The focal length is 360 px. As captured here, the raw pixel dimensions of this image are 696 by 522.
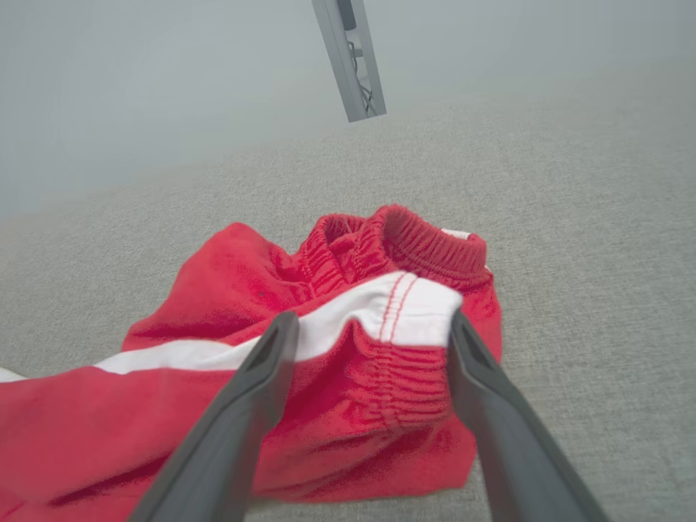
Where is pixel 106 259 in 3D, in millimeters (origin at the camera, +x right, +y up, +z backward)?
(-191, 1, -288)

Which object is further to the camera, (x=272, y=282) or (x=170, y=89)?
(x=170, y=89)

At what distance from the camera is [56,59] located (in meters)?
0.625

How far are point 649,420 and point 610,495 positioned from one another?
30mm

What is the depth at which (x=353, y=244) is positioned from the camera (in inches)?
5.73

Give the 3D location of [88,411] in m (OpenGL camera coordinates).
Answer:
(-0.106, -0.061, -0.143)

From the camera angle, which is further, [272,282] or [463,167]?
[463,167]

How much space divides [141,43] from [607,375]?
0.752 meters

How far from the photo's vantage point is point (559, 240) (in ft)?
0.572

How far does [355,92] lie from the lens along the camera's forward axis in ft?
2.117

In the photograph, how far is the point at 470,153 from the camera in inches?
10.07

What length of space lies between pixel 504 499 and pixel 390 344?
0.050 metres

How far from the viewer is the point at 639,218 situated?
6.75 inches

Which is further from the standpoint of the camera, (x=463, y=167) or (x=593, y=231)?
(x=463, y=167)

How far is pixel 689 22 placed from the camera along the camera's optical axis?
51.2 cm

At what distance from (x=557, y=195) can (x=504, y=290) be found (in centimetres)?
7.7

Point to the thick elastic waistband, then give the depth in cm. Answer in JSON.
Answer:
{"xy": [433, 251], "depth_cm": 13.7}

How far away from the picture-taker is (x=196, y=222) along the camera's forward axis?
0.949 feet
